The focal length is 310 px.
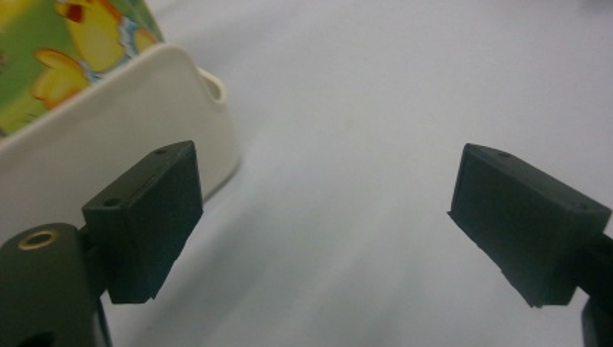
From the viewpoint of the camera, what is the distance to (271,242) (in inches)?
6.25

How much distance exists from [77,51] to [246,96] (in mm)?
117

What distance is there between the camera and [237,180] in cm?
18.6

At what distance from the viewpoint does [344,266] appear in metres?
0.146

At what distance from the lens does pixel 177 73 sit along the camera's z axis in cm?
12.1

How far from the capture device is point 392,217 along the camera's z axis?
6.26 inches

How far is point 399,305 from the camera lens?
13.3 centimetres

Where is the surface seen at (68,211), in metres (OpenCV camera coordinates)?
(-0.087, 0.014, 0.114)

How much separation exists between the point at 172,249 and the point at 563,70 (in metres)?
0.263

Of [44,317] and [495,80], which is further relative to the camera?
[495,80]

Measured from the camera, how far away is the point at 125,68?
105 millimetres

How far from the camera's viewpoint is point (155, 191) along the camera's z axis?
76mm

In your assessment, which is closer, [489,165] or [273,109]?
[489,165]

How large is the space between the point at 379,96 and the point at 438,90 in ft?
0.132

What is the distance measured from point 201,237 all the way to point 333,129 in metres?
0.103

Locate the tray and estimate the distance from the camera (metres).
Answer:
(109,145), 0.114 metres

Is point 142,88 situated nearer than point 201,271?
Yes

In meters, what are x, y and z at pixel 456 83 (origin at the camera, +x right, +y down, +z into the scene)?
(0.103, -0.063, 0.216)
